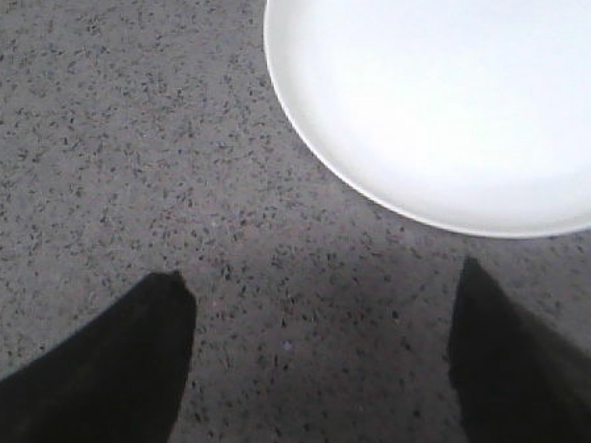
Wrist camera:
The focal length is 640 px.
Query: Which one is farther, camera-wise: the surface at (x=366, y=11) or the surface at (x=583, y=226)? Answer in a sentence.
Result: Of the surface at (x=366, y=11) and the surface at (x=583, y=226), the one sitting further away is the surface at (x=366, y=11).
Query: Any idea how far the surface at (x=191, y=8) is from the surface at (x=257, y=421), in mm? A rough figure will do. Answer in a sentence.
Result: The estimated distance from the surface at (x=257, y=421) to the surface at (x=191, y=8) is 187 millimetres.
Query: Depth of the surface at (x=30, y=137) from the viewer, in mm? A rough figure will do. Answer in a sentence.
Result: The camera sees the surface at (x=30, y=137) at a depth of 287 millimetres.
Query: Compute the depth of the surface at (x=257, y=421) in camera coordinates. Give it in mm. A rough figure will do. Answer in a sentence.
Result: The surface at (x=257, y=421) lies at roughly 234 millimetres from the camera.
